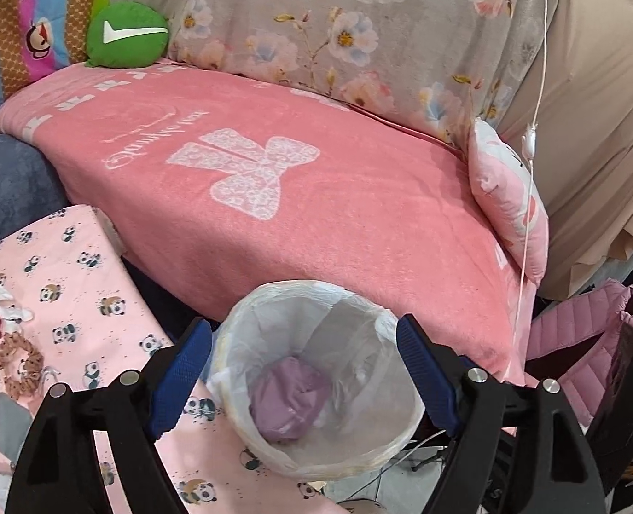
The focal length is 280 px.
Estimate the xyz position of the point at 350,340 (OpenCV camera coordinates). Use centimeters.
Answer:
(5.2, 12.6, 41.1)

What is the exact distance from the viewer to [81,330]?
23.3cm

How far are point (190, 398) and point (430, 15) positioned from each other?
980 millimetres

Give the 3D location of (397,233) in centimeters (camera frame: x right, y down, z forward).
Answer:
(13.6, -3.7, 45.7)

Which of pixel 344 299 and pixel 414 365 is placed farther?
pixel 344 299

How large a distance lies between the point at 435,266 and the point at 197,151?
0.45m

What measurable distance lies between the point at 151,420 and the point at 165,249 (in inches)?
16.05

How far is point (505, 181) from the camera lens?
1.645 feet

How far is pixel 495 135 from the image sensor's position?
63.4 centimetres

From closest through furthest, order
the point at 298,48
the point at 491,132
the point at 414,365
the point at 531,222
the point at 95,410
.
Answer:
the point at 95,410 < the point at 414,365 < the point at 531,222 < the point at 491,132 < the point at 298,48

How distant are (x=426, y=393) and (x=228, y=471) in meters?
0.23

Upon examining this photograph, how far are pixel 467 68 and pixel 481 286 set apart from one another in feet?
2.13

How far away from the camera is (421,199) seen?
54.8 centimetres

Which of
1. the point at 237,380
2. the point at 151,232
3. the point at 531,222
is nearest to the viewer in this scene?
the point at 237,380

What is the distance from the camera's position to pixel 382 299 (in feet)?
1.22

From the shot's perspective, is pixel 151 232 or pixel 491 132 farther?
pixel 491 132

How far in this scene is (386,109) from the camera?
0.80m

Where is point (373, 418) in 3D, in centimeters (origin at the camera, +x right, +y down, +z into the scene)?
(8.3, 23.0, 35.3)

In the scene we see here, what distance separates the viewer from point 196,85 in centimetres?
66.9

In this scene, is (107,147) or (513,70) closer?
(107,147)

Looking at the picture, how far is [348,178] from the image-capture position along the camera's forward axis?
1.710 feet

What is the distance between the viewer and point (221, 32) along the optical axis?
709 millimetres

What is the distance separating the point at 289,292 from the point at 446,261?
27.5cm
